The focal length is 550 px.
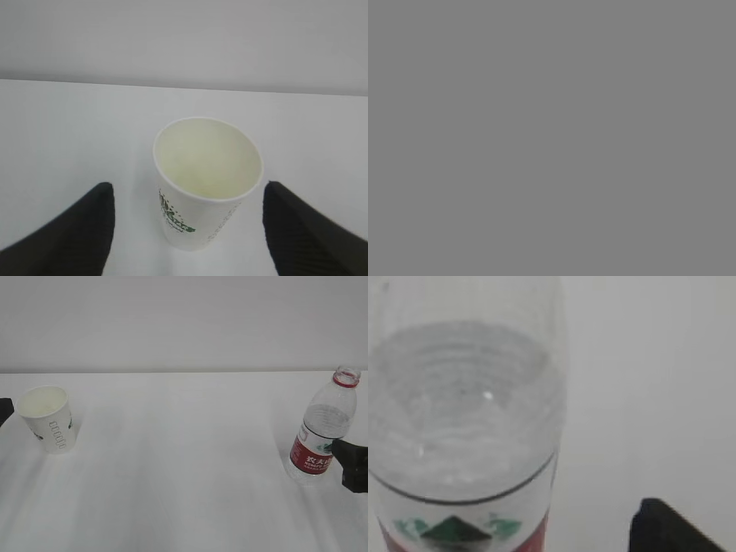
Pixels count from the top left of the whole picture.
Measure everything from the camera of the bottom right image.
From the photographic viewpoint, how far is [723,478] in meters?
0.308

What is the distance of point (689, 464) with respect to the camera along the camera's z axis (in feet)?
1.029

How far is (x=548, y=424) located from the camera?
1.066ft

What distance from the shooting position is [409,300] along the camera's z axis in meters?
0.391

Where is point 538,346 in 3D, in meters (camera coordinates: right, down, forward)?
(-0.009, -0.046, 0.369)

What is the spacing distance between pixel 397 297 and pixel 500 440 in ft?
0.938

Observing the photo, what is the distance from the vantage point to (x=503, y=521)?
161 millimetres

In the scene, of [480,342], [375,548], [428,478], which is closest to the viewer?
[428,478]

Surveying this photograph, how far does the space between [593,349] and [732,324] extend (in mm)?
101

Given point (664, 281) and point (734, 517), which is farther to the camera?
point (664, 281)

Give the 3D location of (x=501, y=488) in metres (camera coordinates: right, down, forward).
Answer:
(-0.014, 0.020, 0.148)

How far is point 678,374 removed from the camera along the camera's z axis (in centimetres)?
35.9

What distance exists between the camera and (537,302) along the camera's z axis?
0.399m

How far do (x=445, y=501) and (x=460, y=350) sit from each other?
0.743 feet

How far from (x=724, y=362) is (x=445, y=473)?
0.895 ft

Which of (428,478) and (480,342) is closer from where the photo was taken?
(428,478)

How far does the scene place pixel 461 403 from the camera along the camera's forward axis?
5.16 inches
